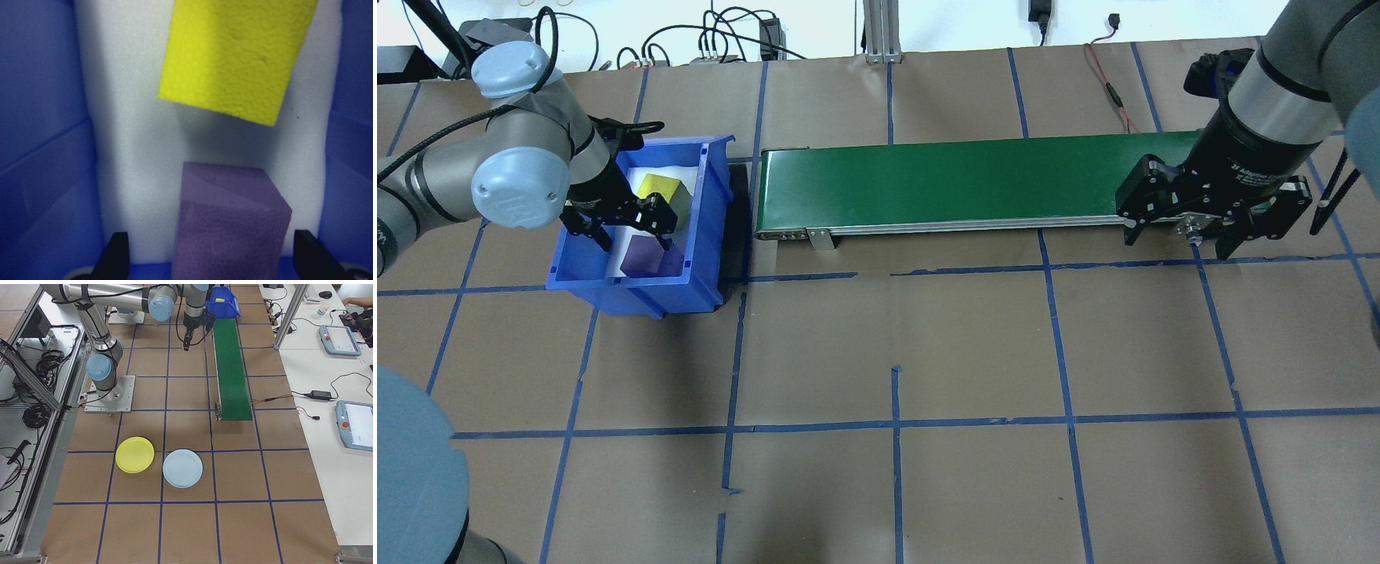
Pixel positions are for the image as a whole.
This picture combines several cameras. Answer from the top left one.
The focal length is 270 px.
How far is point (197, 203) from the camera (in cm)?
14.4
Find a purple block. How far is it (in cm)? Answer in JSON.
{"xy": [231, 224], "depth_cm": 14.6}
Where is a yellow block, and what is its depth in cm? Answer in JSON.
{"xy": [236, 59], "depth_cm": 12.0}
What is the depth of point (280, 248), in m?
0.148
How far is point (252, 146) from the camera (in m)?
0.196
